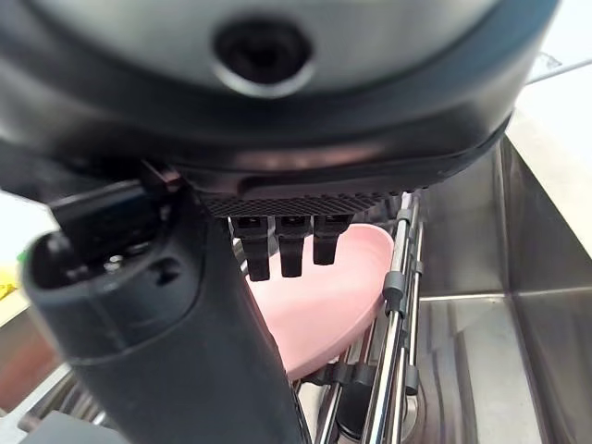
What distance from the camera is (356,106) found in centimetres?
4.9

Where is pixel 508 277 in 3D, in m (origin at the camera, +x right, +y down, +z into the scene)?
(0.294, 0.062, 0.384)

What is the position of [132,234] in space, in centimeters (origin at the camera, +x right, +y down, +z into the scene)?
(-3.2, 0.0, 5.6)

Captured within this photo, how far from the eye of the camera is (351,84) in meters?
0.05

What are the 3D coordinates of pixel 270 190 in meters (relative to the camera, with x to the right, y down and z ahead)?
(-0.006, -0.010, 0.064)

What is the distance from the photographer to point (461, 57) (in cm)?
4.6

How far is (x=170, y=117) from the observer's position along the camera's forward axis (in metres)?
0.05

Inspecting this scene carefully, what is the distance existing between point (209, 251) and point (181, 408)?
0.115ft

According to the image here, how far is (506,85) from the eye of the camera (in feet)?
0.17

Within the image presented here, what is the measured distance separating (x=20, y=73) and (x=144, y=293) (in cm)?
3.9

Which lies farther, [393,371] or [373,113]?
[393,371]

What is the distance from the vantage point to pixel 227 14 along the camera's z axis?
0.04 m

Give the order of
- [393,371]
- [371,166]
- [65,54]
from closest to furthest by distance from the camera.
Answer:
[65,54]
[371,166]
[393,371]

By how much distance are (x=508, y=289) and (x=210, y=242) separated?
0.47 m

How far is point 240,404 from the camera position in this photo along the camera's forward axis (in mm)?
71

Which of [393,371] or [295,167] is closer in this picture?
[295,167]

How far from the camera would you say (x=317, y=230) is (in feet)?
0.49

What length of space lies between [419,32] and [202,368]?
7.5 cm

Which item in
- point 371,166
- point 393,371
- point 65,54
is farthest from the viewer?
point 393,371

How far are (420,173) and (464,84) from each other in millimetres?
20

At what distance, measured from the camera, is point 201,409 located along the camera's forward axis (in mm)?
64

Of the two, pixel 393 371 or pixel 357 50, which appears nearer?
pixel 357 50

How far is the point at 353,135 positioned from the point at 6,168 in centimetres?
6.5
